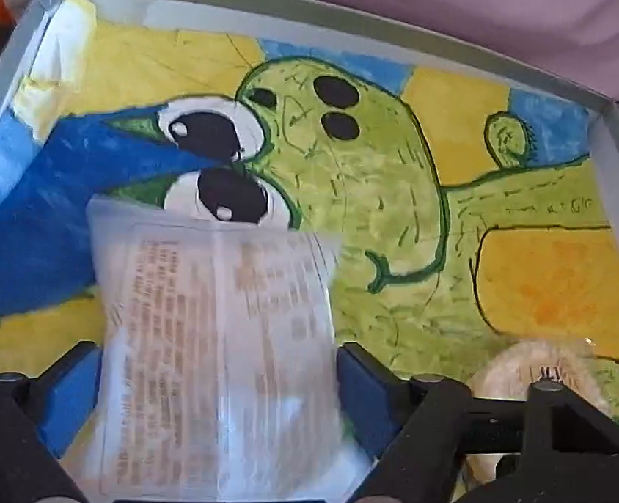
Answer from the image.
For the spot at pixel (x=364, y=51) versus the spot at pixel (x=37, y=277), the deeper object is the spot at pixel (x=364, y=51).
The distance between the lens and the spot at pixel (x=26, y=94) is 21cm.
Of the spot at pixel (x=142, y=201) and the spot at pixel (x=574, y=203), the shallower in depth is the spot at pixel (x=142, y=201).
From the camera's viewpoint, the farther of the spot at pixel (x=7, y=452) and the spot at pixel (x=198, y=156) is the spot at pixel (x=198, y=156).
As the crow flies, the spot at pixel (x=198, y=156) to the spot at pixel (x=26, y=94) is 8cm.
